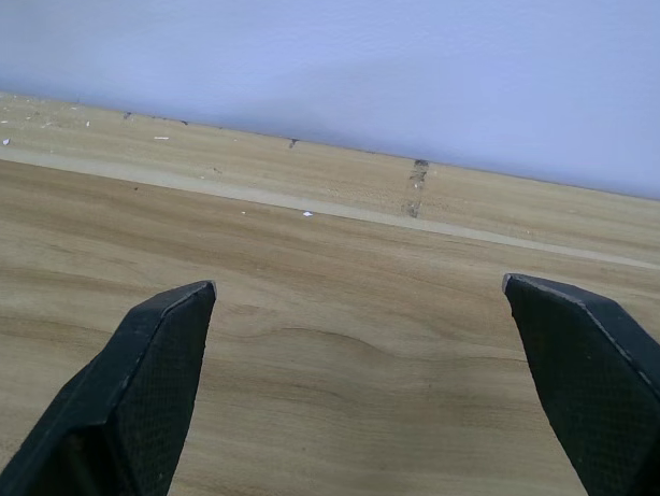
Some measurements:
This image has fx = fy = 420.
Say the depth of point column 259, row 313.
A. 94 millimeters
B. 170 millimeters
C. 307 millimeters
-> B. 170 millimeters
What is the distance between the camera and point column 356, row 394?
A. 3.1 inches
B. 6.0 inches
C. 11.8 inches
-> B. 6.0 inches
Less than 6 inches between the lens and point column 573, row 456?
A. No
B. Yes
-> B. Yes
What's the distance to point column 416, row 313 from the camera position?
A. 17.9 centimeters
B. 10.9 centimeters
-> A. 17.9 centimeters
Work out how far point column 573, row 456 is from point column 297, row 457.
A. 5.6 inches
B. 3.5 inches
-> B. 3.5 inches
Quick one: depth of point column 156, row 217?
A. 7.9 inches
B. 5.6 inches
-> A. 7.9 inches
